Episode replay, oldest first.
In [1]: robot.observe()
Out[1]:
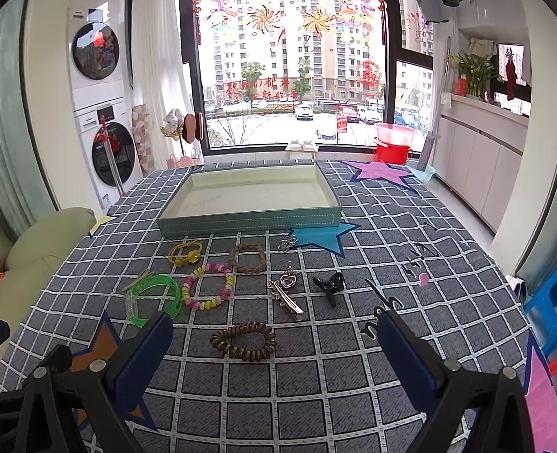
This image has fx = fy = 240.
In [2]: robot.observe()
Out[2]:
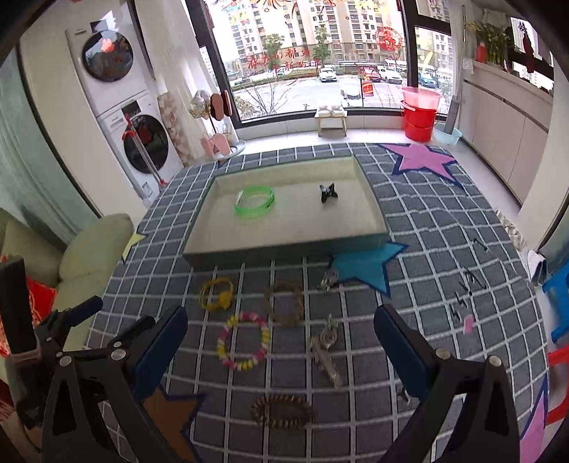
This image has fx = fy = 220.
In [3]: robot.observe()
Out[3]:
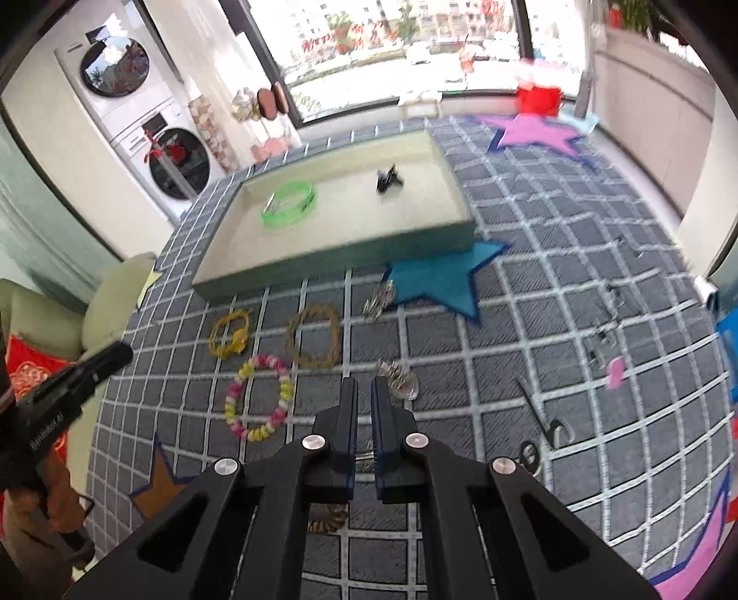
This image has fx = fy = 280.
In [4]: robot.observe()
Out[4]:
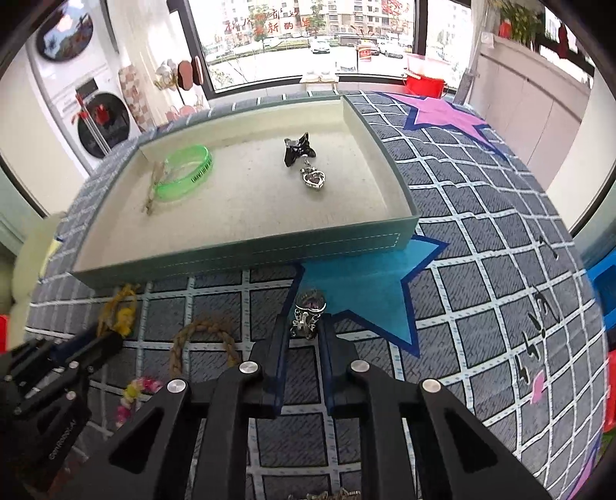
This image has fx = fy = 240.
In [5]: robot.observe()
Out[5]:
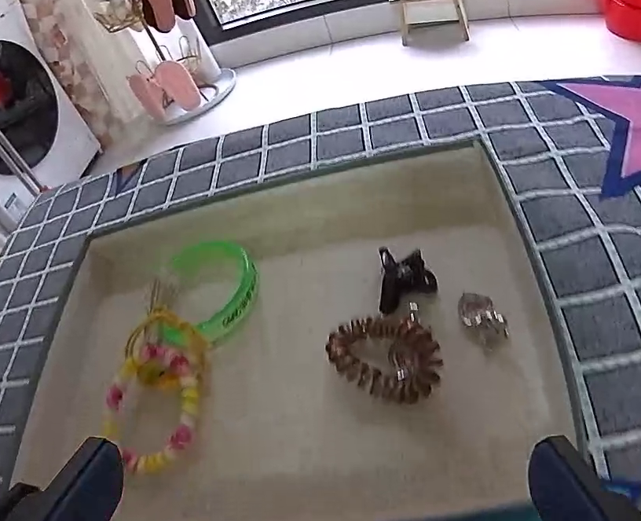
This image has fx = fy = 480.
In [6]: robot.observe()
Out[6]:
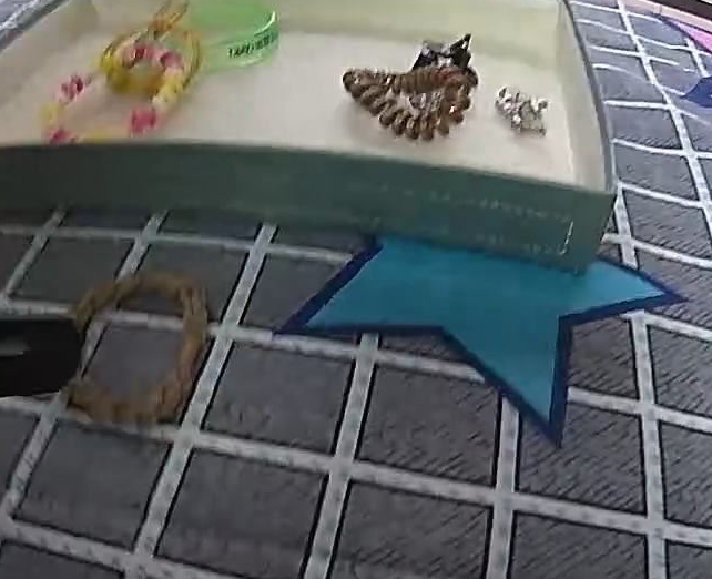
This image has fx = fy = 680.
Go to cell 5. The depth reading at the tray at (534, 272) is 211 mm.
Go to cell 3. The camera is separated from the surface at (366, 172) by 336 mm.
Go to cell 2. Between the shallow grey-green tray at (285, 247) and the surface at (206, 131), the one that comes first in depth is the shallow grey-green tray at (285, 247).
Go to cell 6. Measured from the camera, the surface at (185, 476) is 170 mm away.
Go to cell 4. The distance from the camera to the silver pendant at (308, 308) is 134 mm.
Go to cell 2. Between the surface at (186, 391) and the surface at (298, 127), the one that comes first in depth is the surface at (186, 391).
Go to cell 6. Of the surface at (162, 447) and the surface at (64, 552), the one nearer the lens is the surface at (64, 552).
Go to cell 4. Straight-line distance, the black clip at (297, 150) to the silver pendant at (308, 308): 151 mm.
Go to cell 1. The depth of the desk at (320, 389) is 171 mm.
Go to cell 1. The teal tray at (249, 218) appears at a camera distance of 358 mm.
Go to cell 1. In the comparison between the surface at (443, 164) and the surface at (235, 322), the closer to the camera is the surface at (235, 322).
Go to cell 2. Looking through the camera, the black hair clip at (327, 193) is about 361 mm away.
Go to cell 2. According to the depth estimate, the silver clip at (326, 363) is 195 mm from the camera.
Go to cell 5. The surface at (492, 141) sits 326 mm from the camera.
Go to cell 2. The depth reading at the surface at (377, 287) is 247 mm.
